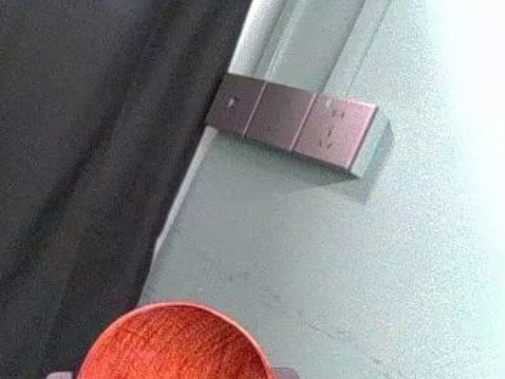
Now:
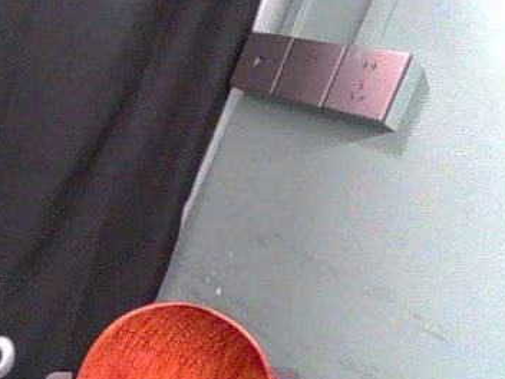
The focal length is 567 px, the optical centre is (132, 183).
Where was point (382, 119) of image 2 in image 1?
[348, 167]
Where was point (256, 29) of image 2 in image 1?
[231, 70]
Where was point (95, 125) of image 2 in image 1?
[71, 158]
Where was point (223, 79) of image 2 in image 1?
[200, 112]
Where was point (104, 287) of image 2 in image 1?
[73, 318]
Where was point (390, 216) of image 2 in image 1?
[354, 260]
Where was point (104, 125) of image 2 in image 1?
[79, 158]
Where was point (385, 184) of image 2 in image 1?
[350, 229]
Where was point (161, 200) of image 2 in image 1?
[133, 233]
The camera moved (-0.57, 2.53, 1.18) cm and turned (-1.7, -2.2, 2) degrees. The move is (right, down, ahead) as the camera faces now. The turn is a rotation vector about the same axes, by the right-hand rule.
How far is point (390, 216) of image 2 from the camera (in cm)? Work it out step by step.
Same point in image 1: (354, 260)
Lens distortion: small
With the camera's turn undone = (354, 260) rotated by (1.7, 2.2, -2) degrees = (381, 236)
Parallax in y = 236 − 216 = 20 px
Pixels from centre = 236 − 183 = 53 px
Depth = (focal length × move down − pixels from centre × move ahead) / parallax = (567 × 2.53 − 53 × 1.18) / 20 = (1434.51 − 62.54) / 20 = 1371.97 / 20 = 68.6 cm
